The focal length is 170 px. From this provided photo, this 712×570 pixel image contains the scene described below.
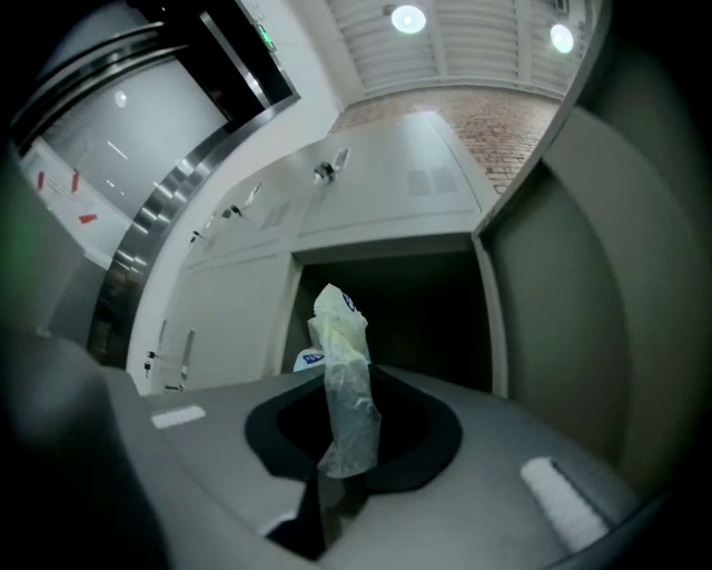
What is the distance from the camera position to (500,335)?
11.2 cm

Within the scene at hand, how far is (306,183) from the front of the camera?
1.057 ft

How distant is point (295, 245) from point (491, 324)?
10.19 inches

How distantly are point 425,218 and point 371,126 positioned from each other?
1.331 feet

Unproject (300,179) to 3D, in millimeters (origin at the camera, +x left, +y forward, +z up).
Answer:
(128, 340, 235)

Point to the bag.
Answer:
(347, 384)

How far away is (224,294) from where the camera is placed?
0.27 meters

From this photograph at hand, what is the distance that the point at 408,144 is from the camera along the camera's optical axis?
266 mm

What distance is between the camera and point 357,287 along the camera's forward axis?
11.04 inches

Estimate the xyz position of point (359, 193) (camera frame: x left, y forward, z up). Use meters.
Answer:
(-0.004, 0.243, 0.139)

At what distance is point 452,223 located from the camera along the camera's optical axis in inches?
6.68

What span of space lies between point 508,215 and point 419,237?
9.2 cm

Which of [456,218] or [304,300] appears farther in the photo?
[304,300]

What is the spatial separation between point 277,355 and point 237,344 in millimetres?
72

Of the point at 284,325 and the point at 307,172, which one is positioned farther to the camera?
the point at 307,172

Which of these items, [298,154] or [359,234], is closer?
[359,234]

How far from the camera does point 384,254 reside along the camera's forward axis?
0.20m

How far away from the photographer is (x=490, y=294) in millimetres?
128
